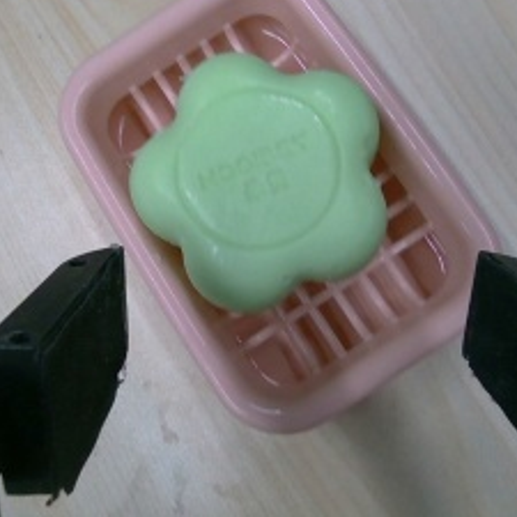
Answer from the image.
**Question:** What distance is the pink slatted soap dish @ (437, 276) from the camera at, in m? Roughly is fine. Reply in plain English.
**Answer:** The estimated depth of the pink slatted soap dish @ (437, 276) from the camera is 0.15 m.

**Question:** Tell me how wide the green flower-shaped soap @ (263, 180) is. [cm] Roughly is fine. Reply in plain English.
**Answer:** For the green flower-shaped soap @ (263, 180), the width is 6 cm.

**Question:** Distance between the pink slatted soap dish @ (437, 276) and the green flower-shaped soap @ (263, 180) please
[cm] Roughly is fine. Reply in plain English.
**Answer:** From the pink slatted soap dish @ (437, 276) to the green flower-shaped soap @ (263, 180) it is 6 cm.

